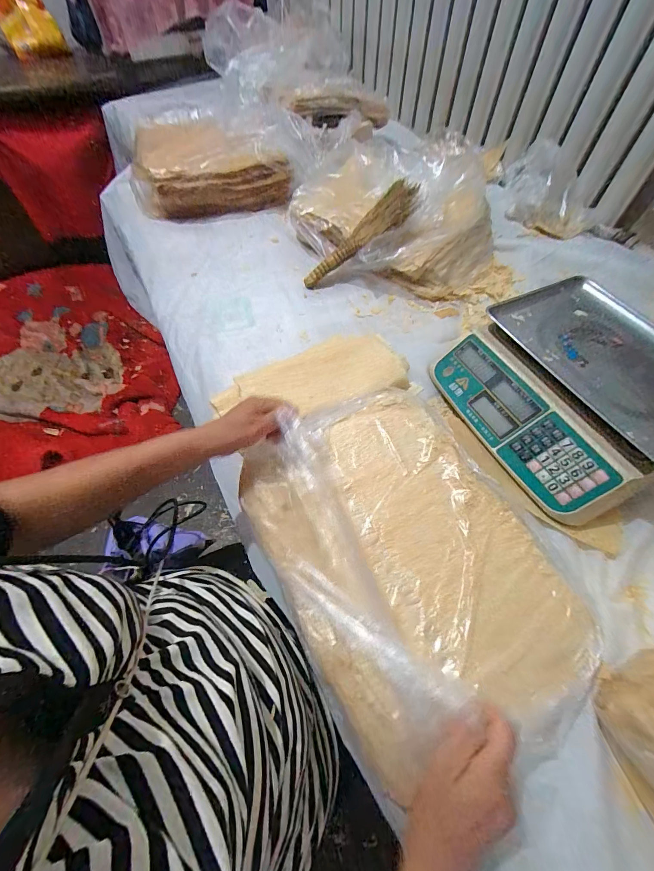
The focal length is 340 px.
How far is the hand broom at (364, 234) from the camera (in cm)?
73.9
